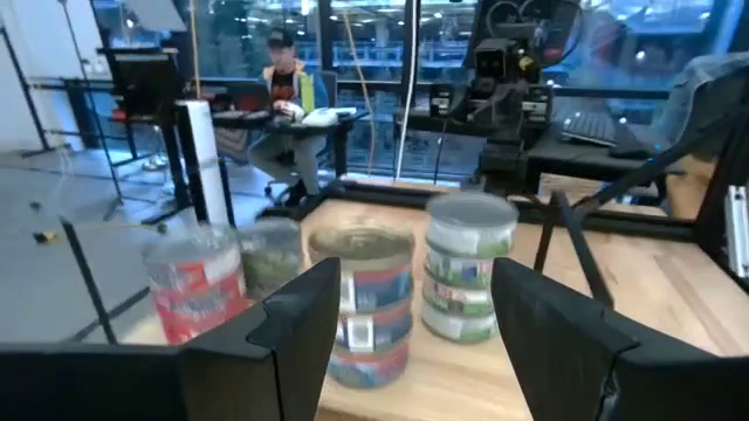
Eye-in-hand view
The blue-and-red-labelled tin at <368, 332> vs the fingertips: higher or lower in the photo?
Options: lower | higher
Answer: lower
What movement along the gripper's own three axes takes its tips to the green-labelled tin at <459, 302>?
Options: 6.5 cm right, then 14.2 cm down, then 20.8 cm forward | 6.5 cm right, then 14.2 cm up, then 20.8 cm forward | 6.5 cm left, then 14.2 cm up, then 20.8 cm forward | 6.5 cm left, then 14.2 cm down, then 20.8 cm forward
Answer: 6.5 cm right, then 14.2 cm down, then 20.8 cm forward
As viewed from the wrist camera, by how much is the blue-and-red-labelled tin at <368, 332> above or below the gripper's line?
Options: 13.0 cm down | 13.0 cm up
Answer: 13.0 cm down
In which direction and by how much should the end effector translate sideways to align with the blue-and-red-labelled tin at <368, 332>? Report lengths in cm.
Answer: 1.8 cm left
